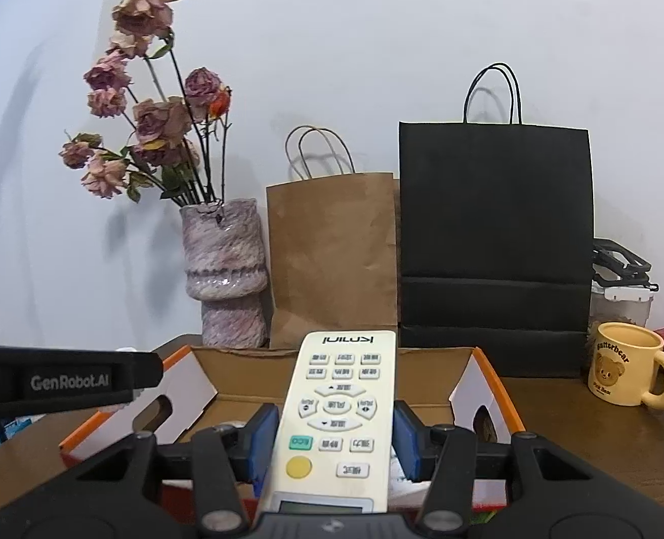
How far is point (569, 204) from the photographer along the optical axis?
0.398 m

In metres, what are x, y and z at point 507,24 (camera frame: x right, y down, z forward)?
(0.279, -0.413, 0.468)

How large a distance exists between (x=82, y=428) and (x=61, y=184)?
853 millimetres

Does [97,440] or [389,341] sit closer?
[389,341]

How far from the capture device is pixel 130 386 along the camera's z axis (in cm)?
11.6

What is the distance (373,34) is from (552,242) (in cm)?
42.8

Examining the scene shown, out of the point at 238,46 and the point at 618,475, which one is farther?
the point at 238,46

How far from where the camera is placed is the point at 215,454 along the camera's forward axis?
0.075m

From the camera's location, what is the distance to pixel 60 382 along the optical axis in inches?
3.51

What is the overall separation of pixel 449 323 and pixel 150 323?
0.642 metres

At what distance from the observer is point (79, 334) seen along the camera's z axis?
0.871 m

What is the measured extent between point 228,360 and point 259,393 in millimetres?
54

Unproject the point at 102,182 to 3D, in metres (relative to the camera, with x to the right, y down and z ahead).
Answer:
(-0.337, -0.140, 0.474)

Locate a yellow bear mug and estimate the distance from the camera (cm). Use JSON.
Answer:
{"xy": [629, 364], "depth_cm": 32.1}

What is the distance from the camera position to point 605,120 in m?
0.450

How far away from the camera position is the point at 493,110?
1.672 ft

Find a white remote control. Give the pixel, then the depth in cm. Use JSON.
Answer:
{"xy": [338, 387], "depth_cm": 14.3}

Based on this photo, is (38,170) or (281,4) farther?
(38,170)

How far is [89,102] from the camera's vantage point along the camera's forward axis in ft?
1.637
